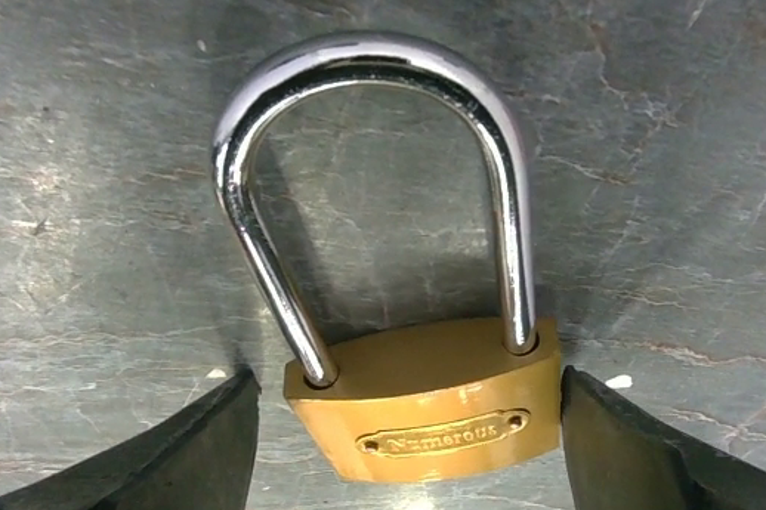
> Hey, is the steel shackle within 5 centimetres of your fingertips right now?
Nope
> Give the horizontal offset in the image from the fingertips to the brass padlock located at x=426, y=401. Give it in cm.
Right 0.4 centimetres
